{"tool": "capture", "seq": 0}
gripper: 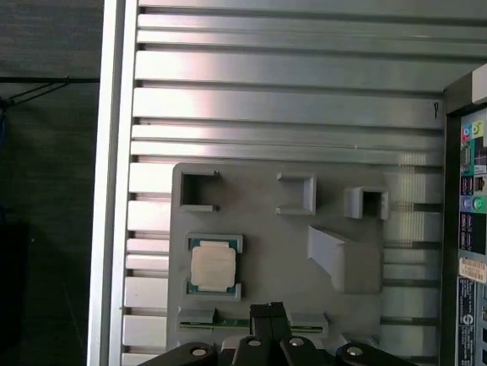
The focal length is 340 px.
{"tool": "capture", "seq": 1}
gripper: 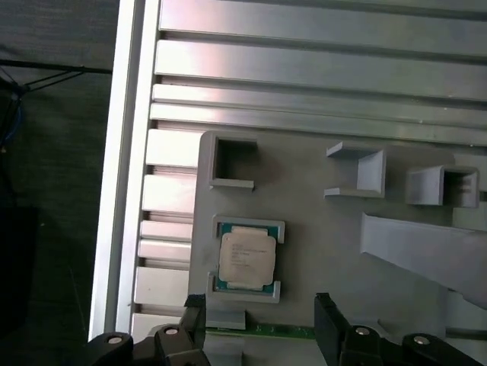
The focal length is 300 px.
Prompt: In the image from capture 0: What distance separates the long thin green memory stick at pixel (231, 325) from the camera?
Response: 32.0 centimeters.

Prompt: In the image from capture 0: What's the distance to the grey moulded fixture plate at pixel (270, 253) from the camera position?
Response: 34.1 centimeters.

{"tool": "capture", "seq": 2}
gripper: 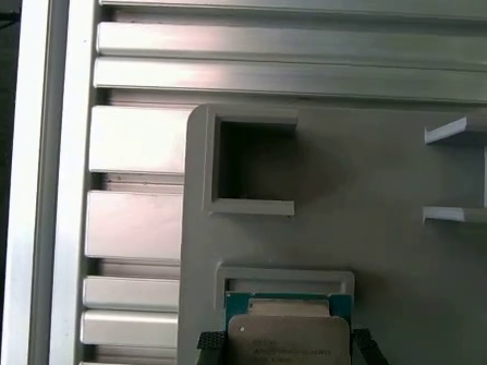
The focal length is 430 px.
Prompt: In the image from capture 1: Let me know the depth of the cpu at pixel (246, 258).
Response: 23.7 centimeters.

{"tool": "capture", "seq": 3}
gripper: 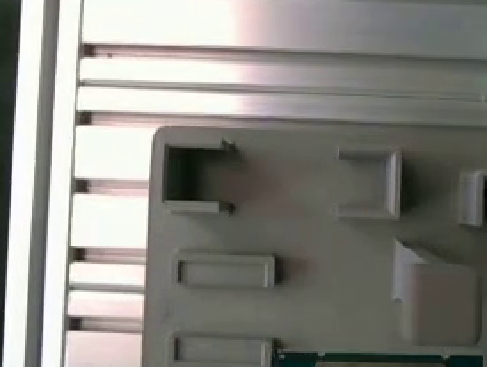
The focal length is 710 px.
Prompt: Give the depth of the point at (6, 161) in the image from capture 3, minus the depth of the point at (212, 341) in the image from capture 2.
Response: 119.2 centimeters.

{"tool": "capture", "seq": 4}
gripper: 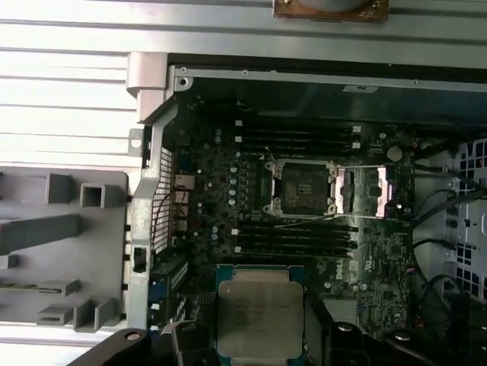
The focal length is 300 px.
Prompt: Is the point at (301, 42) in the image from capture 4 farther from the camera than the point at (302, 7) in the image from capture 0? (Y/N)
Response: Y.

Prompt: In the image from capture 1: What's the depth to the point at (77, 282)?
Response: 109.8 centimeters.

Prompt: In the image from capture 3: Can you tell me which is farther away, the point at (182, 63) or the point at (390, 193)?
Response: The point at (182, 63).

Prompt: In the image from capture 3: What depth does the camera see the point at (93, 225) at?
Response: 42.8 centimeters.

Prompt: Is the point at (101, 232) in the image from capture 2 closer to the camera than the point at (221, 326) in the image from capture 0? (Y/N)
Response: Y.

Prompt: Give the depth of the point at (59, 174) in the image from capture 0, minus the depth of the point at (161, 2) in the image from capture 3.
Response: 80.0 centimeters.

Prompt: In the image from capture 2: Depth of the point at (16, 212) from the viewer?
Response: 20.6 centimeters.

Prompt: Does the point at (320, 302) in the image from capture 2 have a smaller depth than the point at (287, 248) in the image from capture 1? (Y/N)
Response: Y.

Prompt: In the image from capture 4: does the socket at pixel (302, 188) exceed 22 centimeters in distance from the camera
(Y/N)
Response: Y.

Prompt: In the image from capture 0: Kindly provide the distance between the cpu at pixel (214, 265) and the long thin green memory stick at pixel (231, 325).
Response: 6.0 centimeters.

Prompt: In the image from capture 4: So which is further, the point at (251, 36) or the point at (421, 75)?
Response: The point at (251, 36).

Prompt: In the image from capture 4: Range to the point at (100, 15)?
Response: 42.1 centimeters.

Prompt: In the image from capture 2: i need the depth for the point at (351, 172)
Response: 19.3 centimeters.

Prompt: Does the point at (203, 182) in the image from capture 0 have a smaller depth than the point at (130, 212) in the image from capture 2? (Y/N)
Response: N.

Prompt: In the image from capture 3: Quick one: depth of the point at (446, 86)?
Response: 40.0 centimeters.

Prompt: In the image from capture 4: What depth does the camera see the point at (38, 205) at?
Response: 40.5 centimeters.

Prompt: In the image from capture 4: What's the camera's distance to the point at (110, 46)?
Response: 41.9 centimeters.

